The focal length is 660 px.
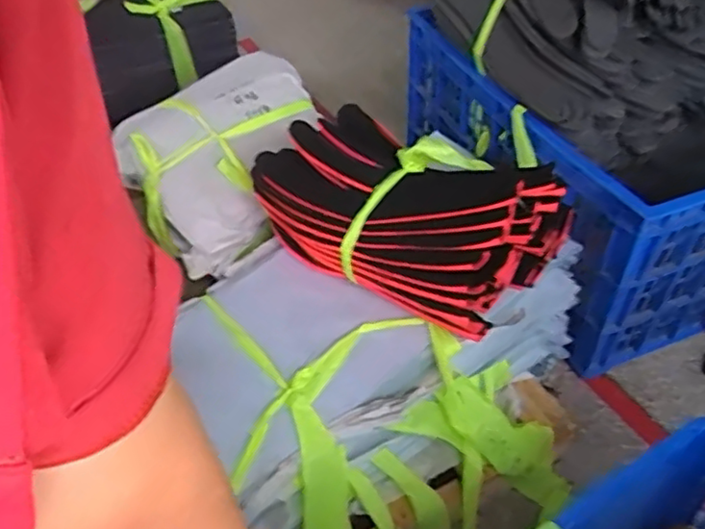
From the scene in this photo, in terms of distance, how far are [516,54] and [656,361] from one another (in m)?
0.648

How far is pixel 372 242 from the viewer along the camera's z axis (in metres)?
0.987

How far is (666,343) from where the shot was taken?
51.32 inches

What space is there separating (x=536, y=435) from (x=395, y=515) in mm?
266

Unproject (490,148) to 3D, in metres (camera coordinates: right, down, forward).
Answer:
(0.284, -0.238, 1.349)

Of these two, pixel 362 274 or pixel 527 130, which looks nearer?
pixel 362 274

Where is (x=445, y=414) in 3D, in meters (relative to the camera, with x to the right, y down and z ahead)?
(0.141, 0.226, 0.991)

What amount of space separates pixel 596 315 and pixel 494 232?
42.8 centimetres

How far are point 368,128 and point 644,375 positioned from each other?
0.708m

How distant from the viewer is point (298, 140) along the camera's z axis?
3.551 feet

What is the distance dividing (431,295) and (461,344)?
0.120 m

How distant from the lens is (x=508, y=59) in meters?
1.255

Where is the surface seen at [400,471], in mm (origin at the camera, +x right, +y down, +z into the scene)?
(71, 308, 977)

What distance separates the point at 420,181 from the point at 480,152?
0.379m

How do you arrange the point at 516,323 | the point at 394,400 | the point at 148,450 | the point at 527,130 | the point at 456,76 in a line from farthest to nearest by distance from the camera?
the point at 456,76
the point at 527,130
the point at 516,323
the point at 394,400
the point at 148,450

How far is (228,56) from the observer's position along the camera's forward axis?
160.2 centimetres

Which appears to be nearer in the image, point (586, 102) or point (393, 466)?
point (393, 466)

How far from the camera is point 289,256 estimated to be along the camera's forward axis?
1.154 meters

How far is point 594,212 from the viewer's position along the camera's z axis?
3.534 ft

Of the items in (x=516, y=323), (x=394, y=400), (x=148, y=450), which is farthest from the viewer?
(x=516, y=323)

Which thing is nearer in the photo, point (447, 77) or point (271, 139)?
point (271, 139)

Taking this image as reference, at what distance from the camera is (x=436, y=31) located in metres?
1.375

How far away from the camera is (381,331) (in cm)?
100.0
